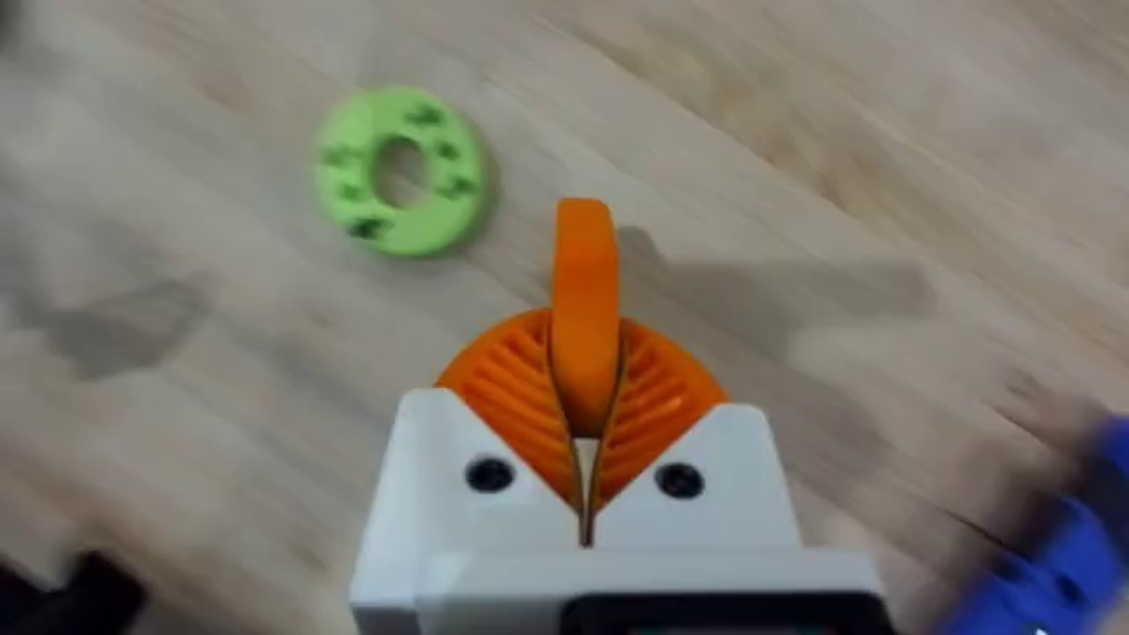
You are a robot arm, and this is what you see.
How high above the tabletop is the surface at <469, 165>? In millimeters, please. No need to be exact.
21mm
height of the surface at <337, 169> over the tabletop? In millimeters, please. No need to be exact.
20mm
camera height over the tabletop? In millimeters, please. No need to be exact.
358mm
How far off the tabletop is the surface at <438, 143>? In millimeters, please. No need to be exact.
20mm
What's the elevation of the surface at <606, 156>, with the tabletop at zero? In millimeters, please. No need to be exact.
0mm
